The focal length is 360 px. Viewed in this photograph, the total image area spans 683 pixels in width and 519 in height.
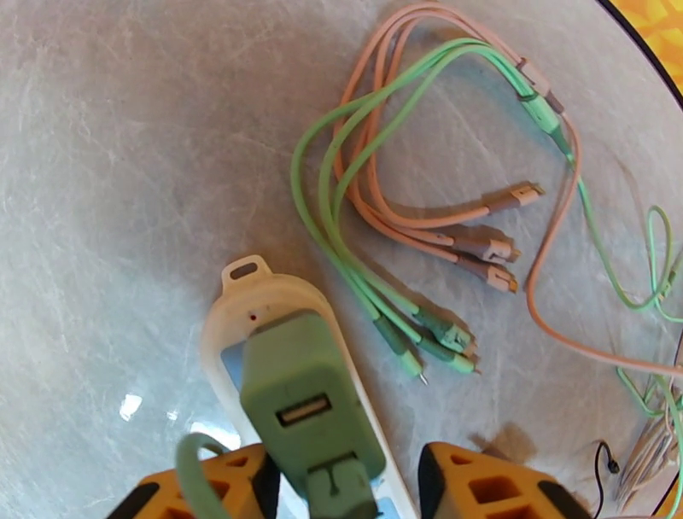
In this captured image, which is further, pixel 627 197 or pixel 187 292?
pixel 627 197

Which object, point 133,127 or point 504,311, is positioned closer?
point 133,127

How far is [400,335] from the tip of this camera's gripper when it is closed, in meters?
0.073

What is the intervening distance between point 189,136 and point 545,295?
191mm

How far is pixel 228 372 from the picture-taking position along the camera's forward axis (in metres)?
0.120

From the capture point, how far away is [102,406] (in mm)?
134

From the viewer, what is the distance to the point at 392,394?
160 millimetres

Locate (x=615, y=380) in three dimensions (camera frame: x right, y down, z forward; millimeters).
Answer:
(205, 81, 199)

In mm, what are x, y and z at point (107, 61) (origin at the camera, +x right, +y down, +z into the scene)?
(-113, -101, 116)

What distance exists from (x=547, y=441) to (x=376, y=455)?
18.3cm

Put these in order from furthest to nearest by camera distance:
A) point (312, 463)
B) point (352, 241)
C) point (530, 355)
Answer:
point (530, 355)
point (352, 241)
point (312, 463)

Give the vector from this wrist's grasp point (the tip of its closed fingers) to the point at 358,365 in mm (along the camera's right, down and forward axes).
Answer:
(4, -8, 65)

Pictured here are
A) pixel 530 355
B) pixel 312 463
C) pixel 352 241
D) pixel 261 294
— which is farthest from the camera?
pixel 530 355

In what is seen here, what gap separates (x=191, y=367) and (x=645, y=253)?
30.1cm

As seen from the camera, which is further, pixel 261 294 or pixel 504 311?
pixel 504 311

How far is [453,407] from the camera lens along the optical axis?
168 millimetres

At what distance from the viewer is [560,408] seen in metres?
0.187

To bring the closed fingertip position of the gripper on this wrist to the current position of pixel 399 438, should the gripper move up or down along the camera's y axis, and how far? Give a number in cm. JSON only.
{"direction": "down", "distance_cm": 3.4}

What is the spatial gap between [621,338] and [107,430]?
32.5 cm

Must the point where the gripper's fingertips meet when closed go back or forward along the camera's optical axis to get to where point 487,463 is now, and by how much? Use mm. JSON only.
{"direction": "back", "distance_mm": 18}

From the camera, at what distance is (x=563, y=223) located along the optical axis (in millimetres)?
171

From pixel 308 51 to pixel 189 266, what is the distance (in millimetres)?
106

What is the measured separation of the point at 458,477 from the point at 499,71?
0.184m

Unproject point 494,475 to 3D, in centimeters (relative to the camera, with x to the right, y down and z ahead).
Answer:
(3.5, 4.6, 6.7)

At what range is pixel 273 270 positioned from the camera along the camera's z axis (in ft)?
0.473

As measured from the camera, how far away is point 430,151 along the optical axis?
151 mm

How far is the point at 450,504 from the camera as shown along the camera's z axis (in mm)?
63
